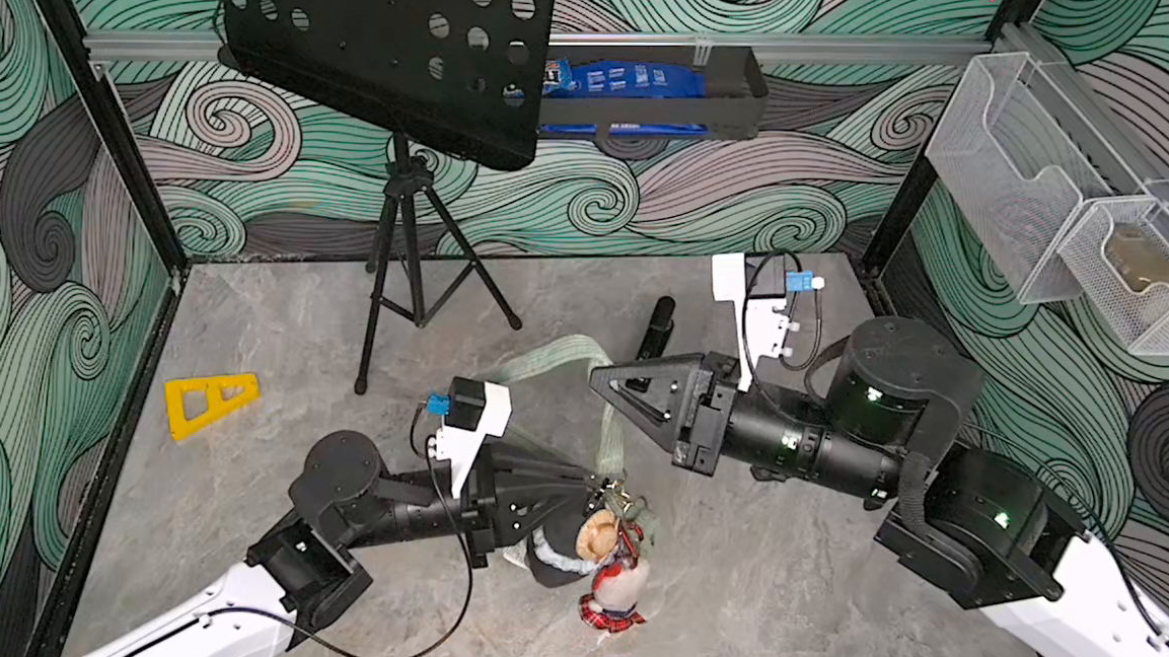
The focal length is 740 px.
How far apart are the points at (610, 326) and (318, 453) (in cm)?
66.7
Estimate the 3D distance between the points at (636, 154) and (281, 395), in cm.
63.8
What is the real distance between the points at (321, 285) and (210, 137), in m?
0.28
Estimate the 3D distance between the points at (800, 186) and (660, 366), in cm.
78.0
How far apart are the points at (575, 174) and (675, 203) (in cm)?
18.2
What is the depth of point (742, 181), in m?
1.16
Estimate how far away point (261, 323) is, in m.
1.16
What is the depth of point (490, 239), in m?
1.25
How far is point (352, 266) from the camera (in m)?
1.25
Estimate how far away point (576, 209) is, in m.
1.21
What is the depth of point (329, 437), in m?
0.56
